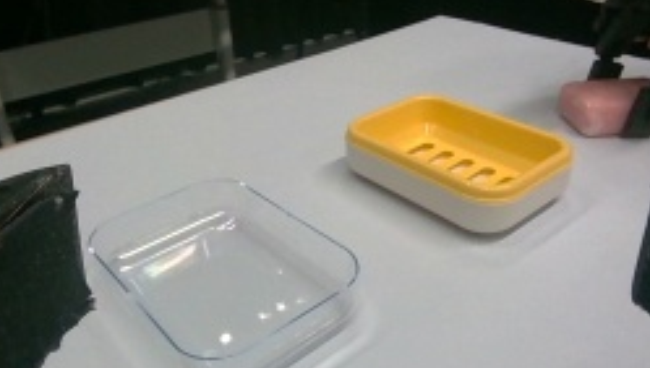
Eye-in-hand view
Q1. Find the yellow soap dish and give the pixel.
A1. (458, 155)

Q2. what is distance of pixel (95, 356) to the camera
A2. 0.26 m.

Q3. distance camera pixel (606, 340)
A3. 0.26 m.

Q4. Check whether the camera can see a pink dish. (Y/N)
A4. N.

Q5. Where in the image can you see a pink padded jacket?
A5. I can't find the pink padded jacket in this picture.

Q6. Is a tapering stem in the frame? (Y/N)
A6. N.

